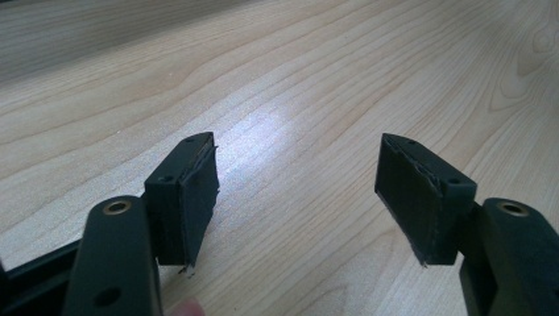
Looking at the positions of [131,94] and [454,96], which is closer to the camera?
[131,94]

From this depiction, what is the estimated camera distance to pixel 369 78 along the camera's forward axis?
0.610ft

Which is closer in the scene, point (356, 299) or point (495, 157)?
point (356, 299)

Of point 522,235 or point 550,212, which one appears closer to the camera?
point 522,235

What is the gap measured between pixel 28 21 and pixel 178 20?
0.067 metres

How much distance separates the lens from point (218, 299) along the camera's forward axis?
0.108m

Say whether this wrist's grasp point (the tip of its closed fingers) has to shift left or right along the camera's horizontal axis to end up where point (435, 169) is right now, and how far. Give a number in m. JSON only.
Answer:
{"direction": "right", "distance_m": 0.033}

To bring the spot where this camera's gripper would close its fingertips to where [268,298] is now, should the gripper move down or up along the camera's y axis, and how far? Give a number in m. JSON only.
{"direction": "down", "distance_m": 0.054}

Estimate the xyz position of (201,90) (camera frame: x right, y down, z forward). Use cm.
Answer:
(-4.0, -3.4, 14.4)

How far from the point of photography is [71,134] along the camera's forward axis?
117 mm

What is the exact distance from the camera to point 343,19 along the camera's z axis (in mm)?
204

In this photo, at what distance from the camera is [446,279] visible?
140mm

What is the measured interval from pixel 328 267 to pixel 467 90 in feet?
0.587

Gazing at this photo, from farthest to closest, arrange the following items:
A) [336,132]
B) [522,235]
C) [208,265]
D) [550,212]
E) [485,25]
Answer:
[485,25]
[550,212]
[336,132]
[208,265]
[522,235]

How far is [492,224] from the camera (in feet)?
0.209

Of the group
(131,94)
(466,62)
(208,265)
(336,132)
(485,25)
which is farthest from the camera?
(485,25)

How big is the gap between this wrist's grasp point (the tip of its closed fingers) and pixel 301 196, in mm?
29

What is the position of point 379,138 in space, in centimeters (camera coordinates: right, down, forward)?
(5.8, -1.1, 16.6)

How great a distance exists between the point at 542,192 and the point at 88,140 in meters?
0.267

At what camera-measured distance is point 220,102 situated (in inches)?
5.70

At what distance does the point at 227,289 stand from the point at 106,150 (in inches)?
2.96

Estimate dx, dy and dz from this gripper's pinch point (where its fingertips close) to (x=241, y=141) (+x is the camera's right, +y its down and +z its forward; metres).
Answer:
(-0.028, -0.010, 0.027)

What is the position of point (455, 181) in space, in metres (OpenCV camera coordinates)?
(0.045, 0.006, 0.073)

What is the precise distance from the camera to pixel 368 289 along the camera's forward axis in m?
0.126

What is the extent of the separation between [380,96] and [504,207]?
124mm

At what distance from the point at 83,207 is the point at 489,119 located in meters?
0.252

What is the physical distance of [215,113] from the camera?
0.141 meters
